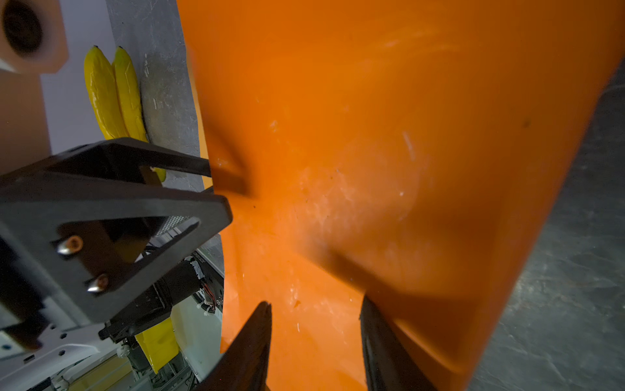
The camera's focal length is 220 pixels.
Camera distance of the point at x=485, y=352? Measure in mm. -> 140 millimetres
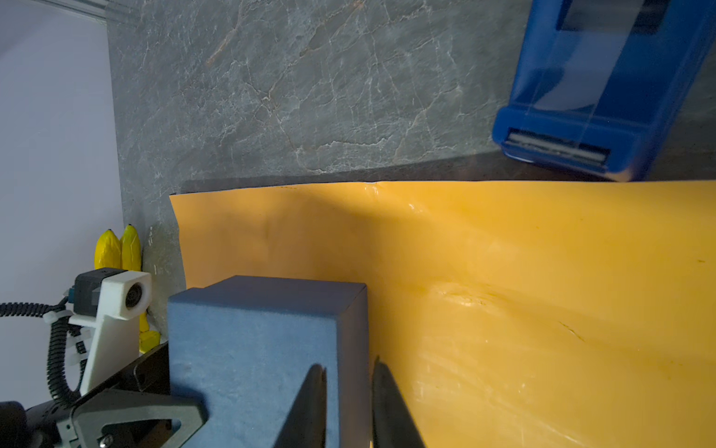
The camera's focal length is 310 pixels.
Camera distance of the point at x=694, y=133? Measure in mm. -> 137 millimetres
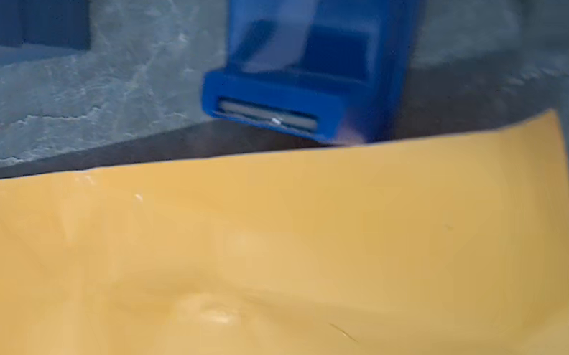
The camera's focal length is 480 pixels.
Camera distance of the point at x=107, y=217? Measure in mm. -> 245 millimetres
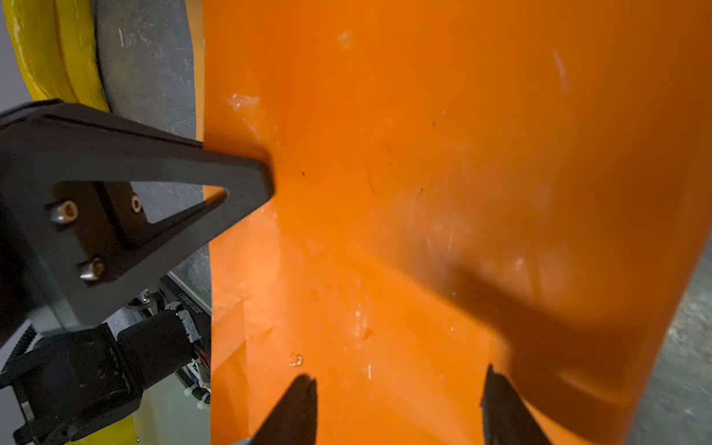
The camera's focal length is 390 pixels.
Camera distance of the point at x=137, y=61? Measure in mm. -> 396 millimetres
